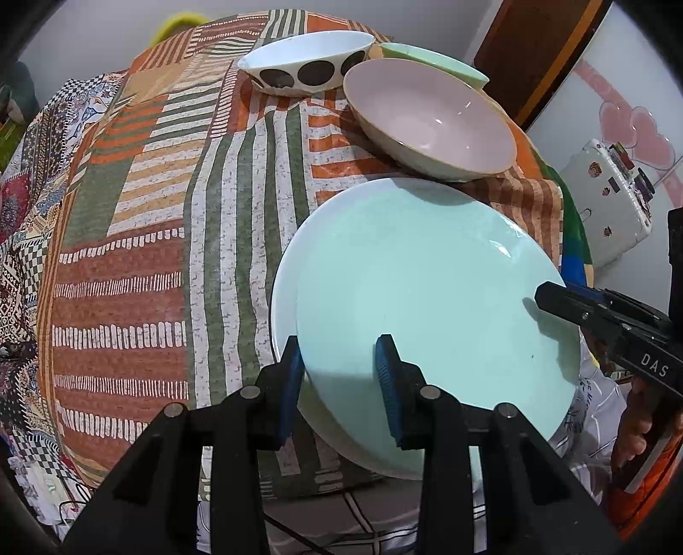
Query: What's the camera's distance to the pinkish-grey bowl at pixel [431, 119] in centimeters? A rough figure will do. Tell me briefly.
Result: Looks like 22 centimeters.
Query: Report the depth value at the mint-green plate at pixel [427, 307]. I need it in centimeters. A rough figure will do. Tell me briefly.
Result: That's 14 centimeters.
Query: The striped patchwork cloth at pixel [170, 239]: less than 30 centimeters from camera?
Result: Yep
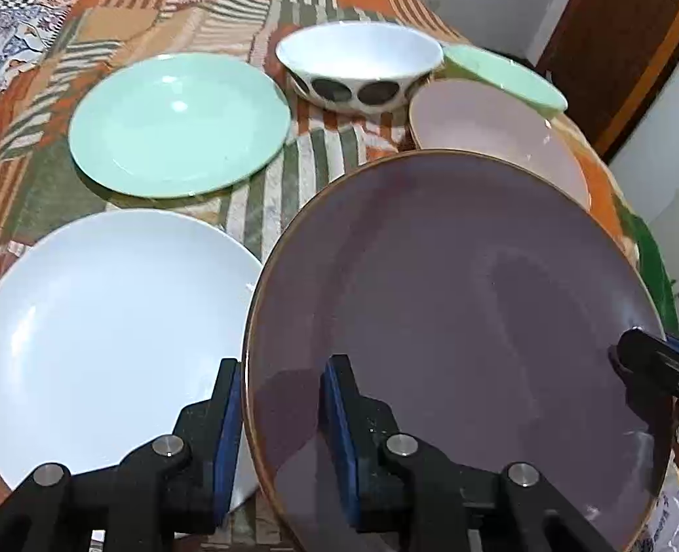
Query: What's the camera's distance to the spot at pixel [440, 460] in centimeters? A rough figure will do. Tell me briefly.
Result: Looks like 7 centimeters.
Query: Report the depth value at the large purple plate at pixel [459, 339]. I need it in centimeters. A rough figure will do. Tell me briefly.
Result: That's 15 centimeters.
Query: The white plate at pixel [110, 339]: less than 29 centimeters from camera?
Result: Yep
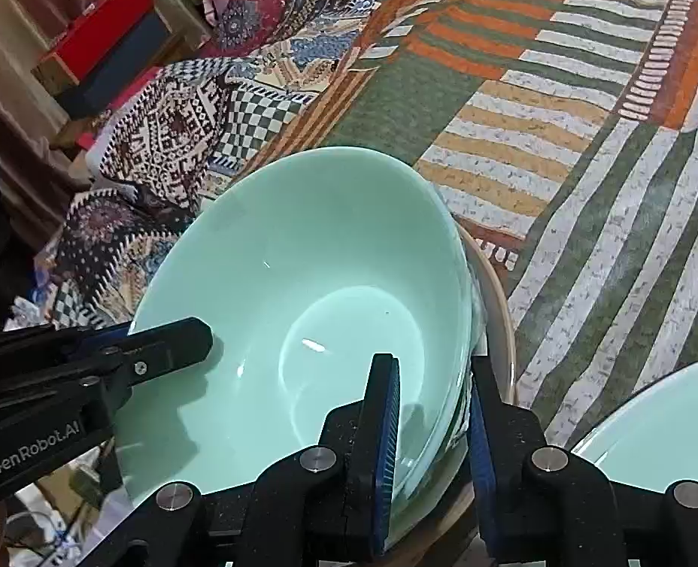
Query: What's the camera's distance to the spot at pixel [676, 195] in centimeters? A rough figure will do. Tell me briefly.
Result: Looks like 16 centimeters.
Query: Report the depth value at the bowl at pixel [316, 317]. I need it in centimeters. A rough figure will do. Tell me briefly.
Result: That's 19 centimeters.
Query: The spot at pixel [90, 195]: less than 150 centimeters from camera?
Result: Yep
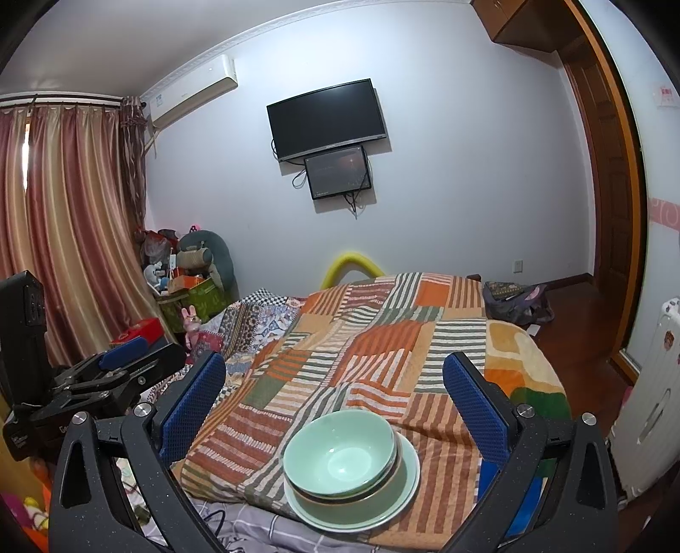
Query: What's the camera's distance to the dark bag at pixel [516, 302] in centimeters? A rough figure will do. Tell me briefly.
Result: Looks like 131 centimeters.
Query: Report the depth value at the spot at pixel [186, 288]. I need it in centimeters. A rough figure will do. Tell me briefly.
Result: That's 158 centimeters.
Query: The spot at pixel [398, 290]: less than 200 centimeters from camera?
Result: Yep
